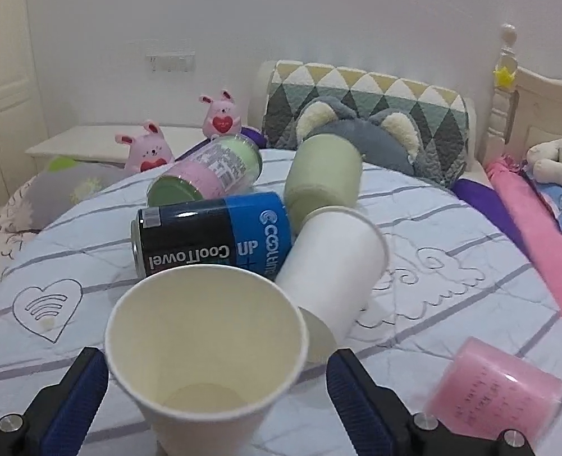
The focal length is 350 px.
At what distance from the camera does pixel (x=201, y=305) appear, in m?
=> 0.149
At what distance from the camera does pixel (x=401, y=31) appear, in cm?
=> 100.7
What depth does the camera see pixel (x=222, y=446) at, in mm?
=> 115
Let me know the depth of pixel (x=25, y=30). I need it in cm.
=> 132.0
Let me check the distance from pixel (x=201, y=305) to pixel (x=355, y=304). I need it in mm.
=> 100
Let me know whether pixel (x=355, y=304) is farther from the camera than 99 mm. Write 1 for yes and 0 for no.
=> 1
